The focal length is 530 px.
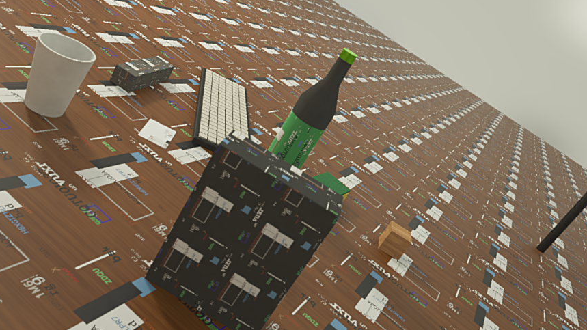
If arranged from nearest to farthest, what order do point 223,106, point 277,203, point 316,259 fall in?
point 277,203, point 316,259, point 223,106

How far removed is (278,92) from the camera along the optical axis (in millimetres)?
1628

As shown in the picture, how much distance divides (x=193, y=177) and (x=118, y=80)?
0.978 feet

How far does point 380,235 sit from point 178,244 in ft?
1.98

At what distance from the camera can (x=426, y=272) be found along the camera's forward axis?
3.603ft

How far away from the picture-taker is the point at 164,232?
0.75 metres

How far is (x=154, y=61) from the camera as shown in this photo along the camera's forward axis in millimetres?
1176

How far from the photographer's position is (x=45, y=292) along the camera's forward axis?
1.832 feet

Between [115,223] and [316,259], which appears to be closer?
[115,223]

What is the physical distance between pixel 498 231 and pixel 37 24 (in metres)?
1.37

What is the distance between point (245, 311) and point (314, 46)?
2130mm

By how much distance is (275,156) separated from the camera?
0.63 metres

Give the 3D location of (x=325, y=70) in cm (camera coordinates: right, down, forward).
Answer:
(13.9, -40.7, 228.0)

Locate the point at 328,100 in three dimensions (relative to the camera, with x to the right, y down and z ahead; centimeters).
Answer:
(6.5, -12.0, 98.7)

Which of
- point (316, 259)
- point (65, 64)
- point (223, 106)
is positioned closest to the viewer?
point (65, 64)

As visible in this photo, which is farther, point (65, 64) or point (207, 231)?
point (65, 64)

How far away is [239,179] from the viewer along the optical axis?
0.59 m

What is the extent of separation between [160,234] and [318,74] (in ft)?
4.96

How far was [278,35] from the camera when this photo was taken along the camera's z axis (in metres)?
2.38

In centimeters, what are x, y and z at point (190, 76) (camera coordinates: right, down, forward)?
(-25.9, -22.3, 133.5)

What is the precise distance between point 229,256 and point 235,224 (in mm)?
43

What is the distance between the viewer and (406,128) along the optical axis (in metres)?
2.16
